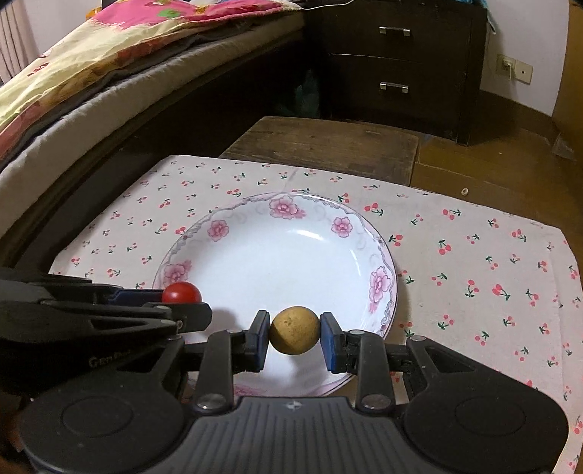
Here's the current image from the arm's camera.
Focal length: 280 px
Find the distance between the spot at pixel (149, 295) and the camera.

approximately 173 millimetres

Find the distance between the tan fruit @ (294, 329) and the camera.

approximately 129 millimetres

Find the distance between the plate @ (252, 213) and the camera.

approximately 262 millimetres

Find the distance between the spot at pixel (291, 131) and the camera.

approximately 438 millimetres

